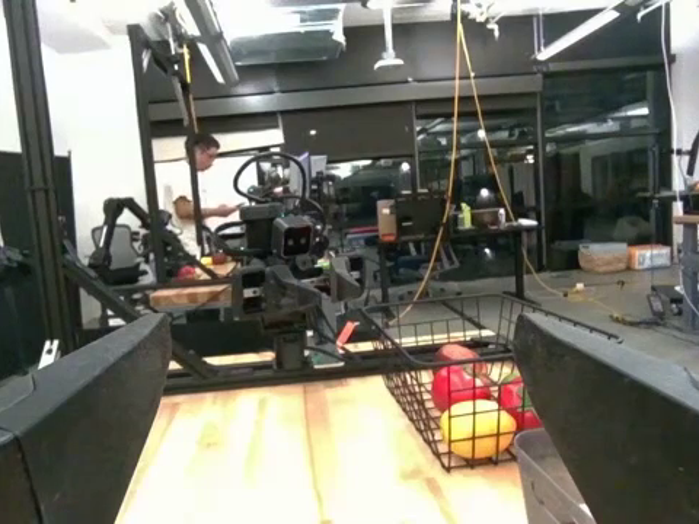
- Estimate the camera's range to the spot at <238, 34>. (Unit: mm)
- About 3690 millimetres from the camera.
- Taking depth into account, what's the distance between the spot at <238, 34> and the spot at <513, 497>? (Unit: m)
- It comes to 3.961 metres.
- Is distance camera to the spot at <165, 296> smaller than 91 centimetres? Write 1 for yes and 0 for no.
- 0
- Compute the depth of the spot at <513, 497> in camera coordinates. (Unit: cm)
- That's 44.7 centimetres.
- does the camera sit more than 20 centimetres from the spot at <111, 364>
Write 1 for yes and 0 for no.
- 0
